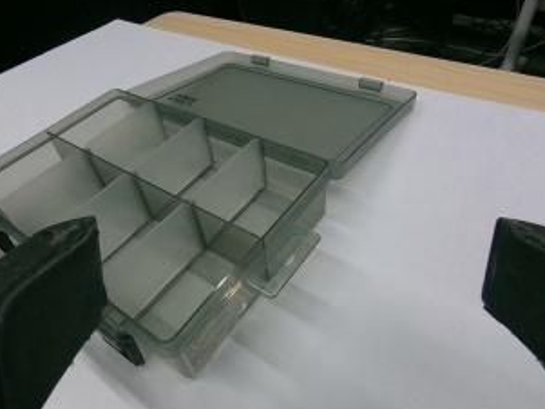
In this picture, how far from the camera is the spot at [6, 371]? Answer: 0.052 m
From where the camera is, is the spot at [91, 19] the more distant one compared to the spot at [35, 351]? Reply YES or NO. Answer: YES
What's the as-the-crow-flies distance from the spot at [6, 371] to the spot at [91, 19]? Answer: 1.140 m
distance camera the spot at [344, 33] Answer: 1.629 m
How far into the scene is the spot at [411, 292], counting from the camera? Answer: 0.207 m
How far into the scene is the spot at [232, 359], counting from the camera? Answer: 0.190 m
